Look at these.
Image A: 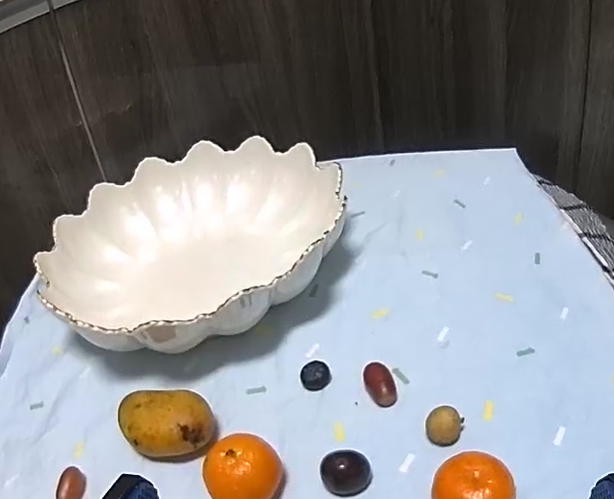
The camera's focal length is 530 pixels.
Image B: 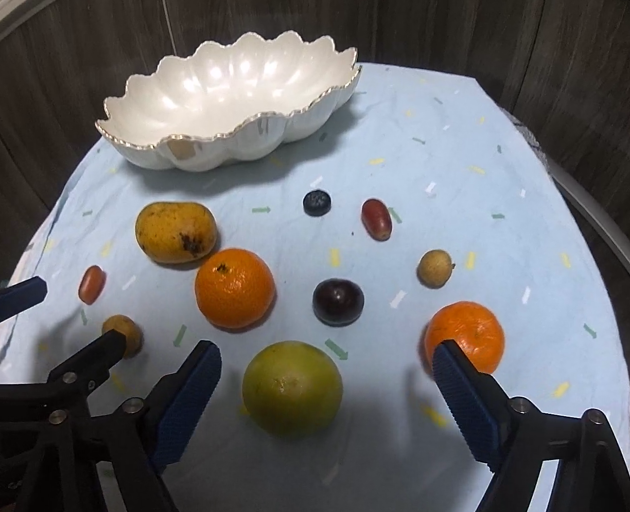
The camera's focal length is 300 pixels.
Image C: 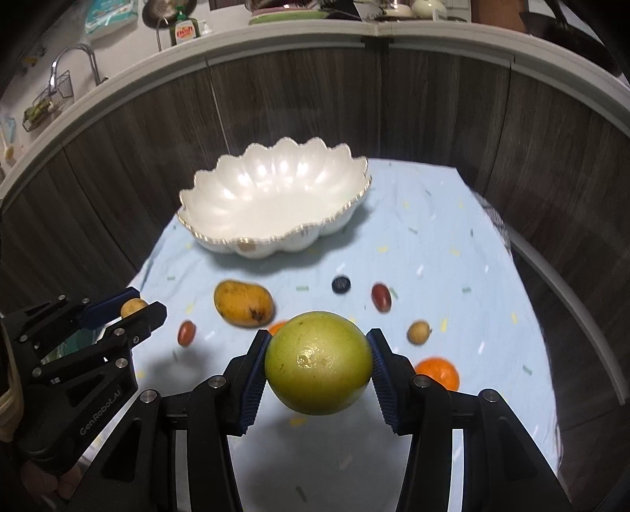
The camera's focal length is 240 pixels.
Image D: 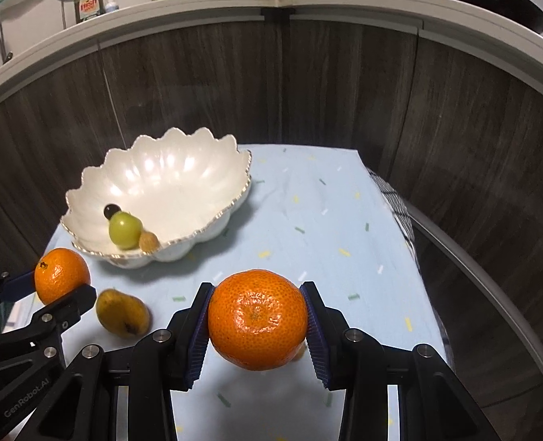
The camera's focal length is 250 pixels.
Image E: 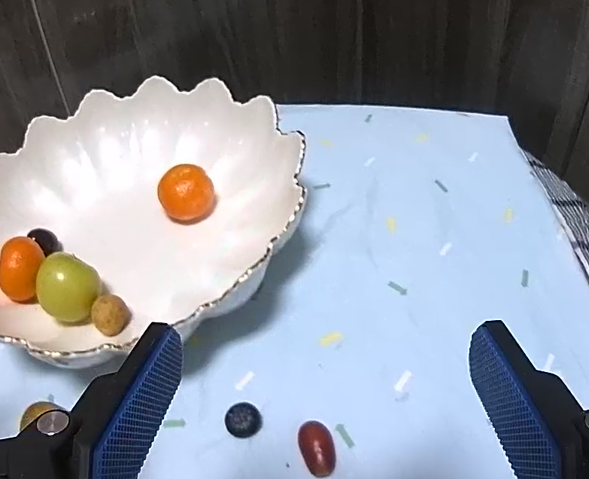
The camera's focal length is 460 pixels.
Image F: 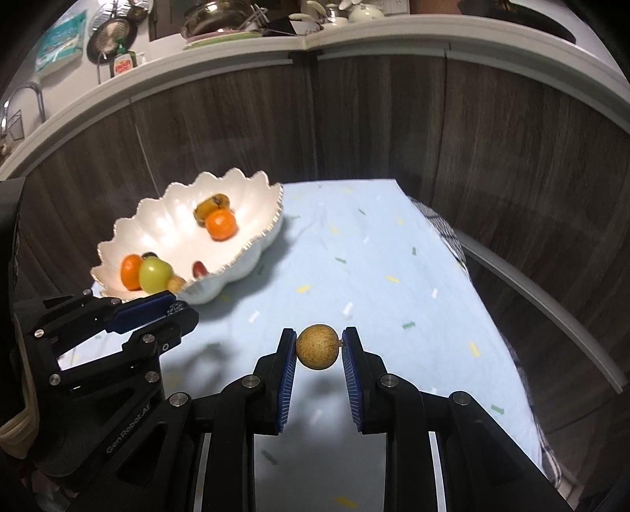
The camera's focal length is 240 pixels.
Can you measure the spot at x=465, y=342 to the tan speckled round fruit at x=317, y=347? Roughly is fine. I'd say 7 inches.
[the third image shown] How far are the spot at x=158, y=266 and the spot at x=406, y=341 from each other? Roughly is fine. Close to 14 inches.
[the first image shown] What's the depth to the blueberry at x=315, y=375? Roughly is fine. Approximately 14 inches.
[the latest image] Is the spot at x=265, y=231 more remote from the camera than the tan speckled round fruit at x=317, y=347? Yes
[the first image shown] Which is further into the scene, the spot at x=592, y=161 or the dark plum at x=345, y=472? The spot at x=592, y=161, by depth.
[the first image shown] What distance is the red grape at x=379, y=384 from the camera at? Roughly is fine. I'd estimate 13 inches.
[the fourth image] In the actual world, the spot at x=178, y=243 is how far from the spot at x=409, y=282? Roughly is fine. I get 10 inches.
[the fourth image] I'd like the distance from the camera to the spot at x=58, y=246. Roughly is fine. 11 inches from the camera.
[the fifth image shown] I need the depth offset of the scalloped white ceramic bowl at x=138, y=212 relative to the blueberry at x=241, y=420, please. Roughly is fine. Looks like 5 inches.
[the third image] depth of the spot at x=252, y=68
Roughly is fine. The camera is 15 inches from the spot at x=252, y=68.
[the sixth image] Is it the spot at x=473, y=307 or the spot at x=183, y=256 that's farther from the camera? Probably the spot at x=183, y=256.
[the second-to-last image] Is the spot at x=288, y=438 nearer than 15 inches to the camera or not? Yes
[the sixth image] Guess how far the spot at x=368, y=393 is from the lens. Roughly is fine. Its depth is about 3 inches.
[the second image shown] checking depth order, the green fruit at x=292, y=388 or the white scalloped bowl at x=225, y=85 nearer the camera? Going with the green fruit.
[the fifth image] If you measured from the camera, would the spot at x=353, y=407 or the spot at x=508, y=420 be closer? Closer: the spot at x=508, y=420
